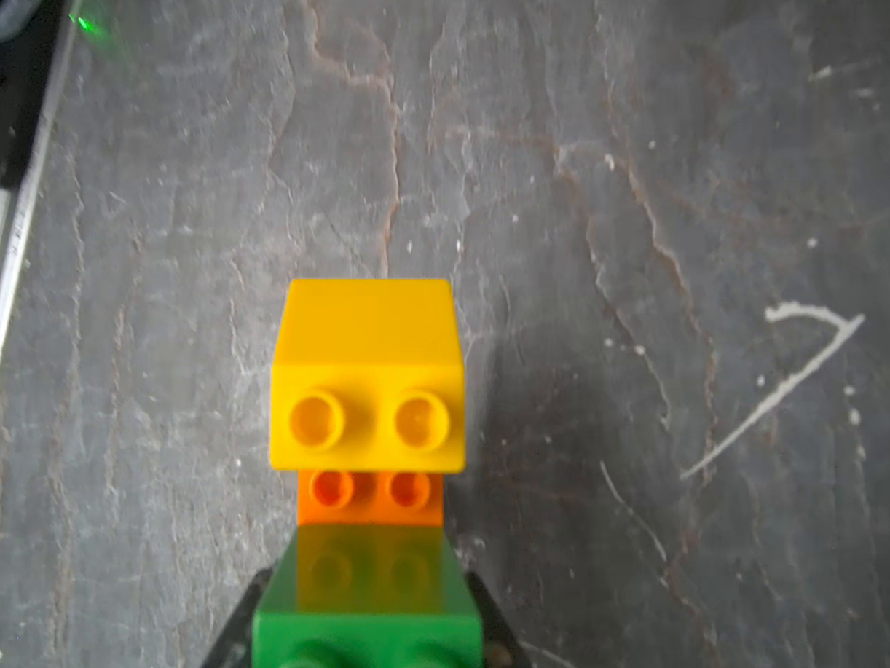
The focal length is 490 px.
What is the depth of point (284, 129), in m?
0.21
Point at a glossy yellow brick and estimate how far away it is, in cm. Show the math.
Location: (368, 358)
Edge pixels: (272, 376), (463, 376)
Apparent size = 463 - 272 = 191 px
True size ≈ 3.2 cm
Depth = focal length * true size / apparent size = 490 * 3.2 / 191 = 8.2 cm
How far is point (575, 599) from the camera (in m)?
0.16
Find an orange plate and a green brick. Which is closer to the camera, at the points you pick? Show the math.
Orange plate: at (339, 497), depth ≈ 9.6 cm
Green brick: at (368, 625), depth ≈ 6.8 cm
Comparison: 6.8 < 9.6
Answer: green brick
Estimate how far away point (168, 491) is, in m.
0.20
